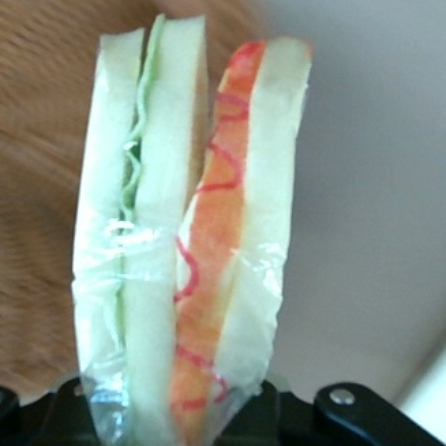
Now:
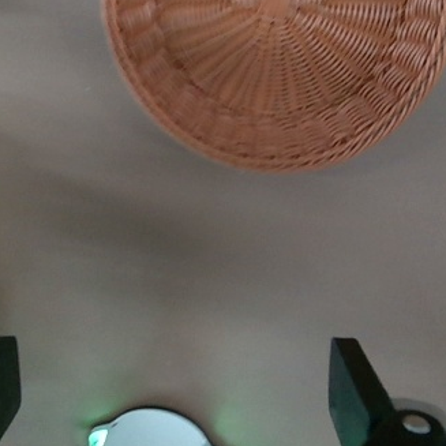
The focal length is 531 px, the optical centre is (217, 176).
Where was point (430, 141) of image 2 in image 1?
hidden
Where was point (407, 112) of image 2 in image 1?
hidden
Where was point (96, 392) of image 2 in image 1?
out of view
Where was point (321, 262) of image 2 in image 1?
out of view
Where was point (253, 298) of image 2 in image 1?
out of view
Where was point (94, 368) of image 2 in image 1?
out of view
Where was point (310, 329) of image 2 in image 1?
out of view
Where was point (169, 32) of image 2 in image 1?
out of view
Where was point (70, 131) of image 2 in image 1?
out of view
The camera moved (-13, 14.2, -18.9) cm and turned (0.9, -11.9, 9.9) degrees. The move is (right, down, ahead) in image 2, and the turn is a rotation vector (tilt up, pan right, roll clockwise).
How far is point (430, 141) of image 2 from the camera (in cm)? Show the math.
Same point in image 1: hidden, so can't triangulate
Estimated depth ≈ 51.0 cm
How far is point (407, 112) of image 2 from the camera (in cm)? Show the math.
Same point in image 1: hidden, so can't triangulate
Estimated depth ≈ 44.7 cm
